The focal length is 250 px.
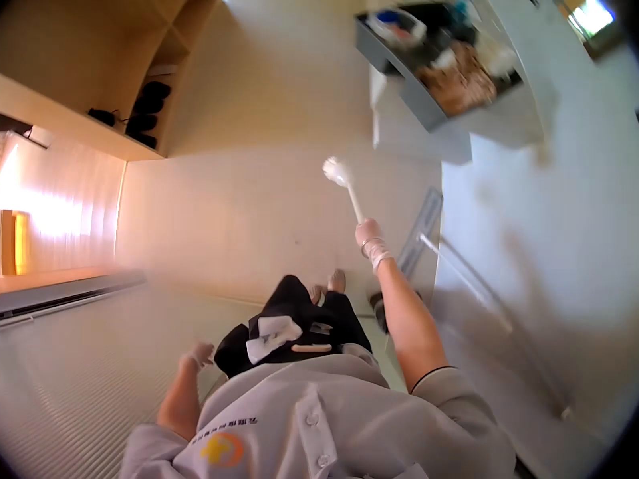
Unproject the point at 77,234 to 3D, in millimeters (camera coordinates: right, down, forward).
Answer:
(-2107, -29, 1353)

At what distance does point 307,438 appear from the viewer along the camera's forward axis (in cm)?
15.4

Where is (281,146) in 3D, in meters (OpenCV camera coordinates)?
(-0.232, -0.576, 1.439)

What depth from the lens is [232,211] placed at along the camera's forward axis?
4.611ft

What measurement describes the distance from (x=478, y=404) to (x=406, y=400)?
0.395 feet

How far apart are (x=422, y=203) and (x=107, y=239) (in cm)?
225.7

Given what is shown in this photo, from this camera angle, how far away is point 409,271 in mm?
1378

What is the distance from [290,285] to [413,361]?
1.763ft

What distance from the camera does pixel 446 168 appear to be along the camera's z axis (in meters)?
1.313

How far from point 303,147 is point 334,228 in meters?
0.538

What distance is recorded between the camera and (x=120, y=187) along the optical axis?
4.442 feet

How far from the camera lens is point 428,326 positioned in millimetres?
375

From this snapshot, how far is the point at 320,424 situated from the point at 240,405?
8.4 cm

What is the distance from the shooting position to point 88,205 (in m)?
1.370

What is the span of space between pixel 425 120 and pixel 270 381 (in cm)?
57.4

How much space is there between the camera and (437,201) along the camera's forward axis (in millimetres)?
1399

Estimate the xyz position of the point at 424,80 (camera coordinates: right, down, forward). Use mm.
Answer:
(252, -365, 446)

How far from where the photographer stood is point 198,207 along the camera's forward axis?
54.40 inches
